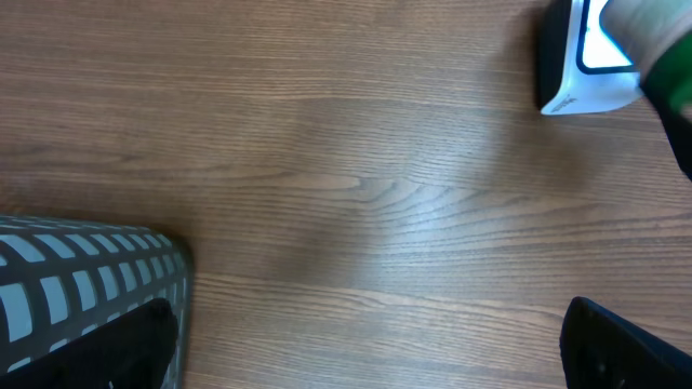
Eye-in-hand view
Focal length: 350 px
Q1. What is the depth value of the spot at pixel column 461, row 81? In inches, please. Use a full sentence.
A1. The distance between the lens and the spot at pixel column 461, row 81 is 15.2 inches.

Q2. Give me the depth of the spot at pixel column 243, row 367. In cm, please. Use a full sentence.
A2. The estimated depth of the spot at pixel column 243, row 367 from the camera is 38.9 centimetres.

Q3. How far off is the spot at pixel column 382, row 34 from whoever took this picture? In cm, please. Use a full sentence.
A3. From the viewpoint of this photo, the spot at pixel column 382, row 34 is 39.1 centimetres away.

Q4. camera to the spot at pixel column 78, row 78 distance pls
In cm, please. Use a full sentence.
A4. The camera sees the spot at pixel column 78, row 78 at a depth of 40.3 centimetres.

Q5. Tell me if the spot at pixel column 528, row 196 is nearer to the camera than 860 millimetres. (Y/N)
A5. Y

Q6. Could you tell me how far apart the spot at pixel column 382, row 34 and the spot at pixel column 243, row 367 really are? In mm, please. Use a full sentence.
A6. Between the spot at pixel column 382, row 34 and the spot at pixel column 243, row 367, the distance is 403 millimetres.

